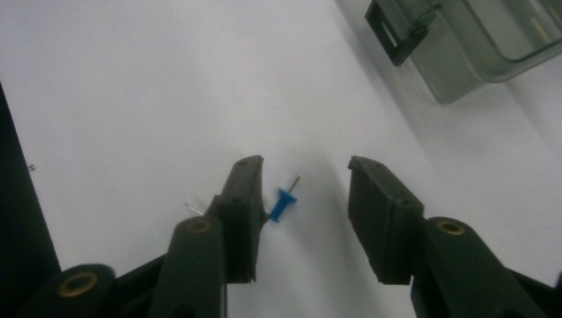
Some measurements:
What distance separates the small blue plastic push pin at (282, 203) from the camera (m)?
0.124 metres
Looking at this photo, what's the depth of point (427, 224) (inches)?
2.6 inches
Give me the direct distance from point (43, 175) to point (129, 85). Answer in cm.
5.7 centimetres
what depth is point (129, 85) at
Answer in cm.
13.5 centimetres
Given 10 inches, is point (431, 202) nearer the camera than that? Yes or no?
Yes
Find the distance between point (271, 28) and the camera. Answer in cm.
13.6 centimetres
